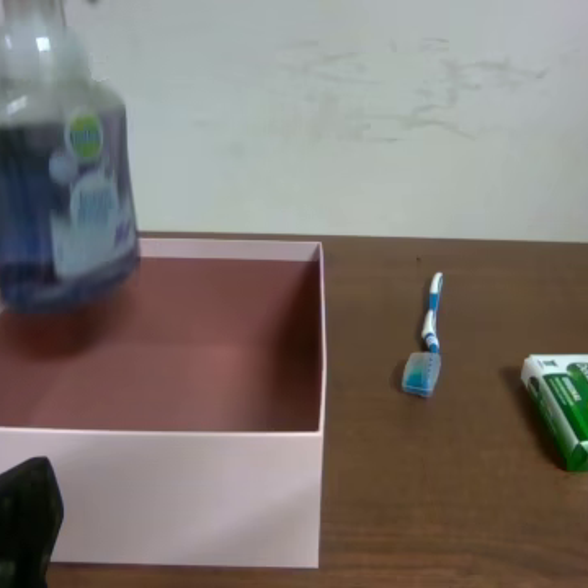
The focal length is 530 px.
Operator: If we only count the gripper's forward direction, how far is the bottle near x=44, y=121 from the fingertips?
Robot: 7.1in more.
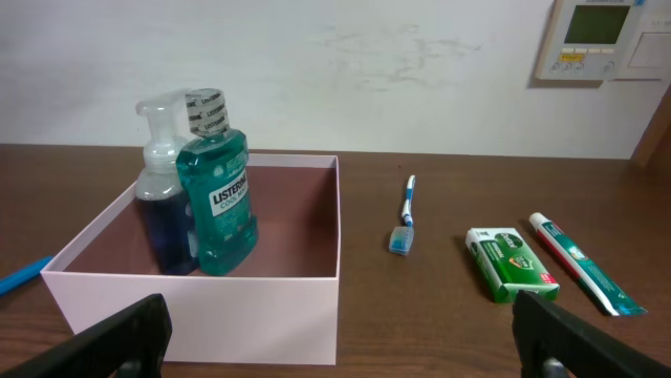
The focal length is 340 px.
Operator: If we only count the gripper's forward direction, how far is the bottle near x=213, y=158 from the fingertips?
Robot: 7.8in more.
